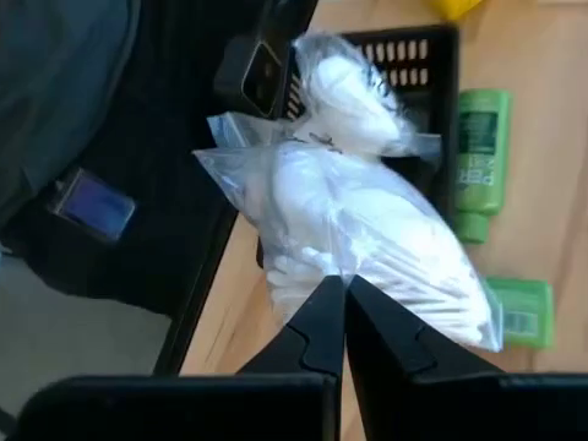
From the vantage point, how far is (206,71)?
0.585m

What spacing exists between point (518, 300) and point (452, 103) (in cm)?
11.6

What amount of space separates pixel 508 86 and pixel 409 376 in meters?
0.267

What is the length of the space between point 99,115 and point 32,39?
111mm

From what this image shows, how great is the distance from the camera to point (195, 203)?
57.0cm

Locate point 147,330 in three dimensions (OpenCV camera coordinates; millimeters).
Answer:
(-423, 318, 1166)

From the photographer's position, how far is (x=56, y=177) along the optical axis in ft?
1.799

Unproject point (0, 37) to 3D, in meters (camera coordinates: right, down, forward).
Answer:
(-0.327, -0.204, 0.453)

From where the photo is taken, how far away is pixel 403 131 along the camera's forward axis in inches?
8.45

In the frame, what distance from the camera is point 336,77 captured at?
0.199 m

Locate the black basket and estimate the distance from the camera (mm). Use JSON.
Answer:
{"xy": [407, 74], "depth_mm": 269}

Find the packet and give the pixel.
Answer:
[364,239]

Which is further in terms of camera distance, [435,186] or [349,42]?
[349,42]

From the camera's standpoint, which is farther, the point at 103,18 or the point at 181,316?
the point at 103,18

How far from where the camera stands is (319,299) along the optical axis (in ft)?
0.283

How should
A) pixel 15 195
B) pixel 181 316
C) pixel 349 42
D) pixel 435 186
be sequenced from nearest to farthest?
pixel 435 186 → pixel 349 42 → pixel 181 316 → pixel 15 195

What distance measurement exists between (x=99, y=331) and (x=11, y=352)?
35.9 cm

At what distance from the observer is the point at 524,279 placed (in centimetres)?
21.5

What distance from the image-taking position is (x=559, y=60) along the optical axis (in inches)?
10.01
